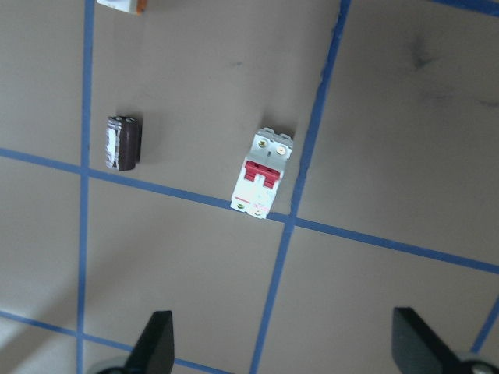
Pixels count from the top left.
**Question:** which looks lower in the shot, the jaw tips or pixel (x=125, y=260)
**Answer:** the jaw tips

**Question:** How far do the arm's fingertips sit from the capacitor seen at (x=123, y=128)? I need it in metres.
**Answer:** about 0.267 m

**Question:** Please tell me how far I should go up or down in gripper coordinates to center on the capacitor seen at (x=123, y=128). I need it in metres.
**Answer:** 0.095 m up

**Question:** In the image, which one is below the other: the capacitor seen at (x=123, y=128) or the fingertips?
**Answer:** the fingertips

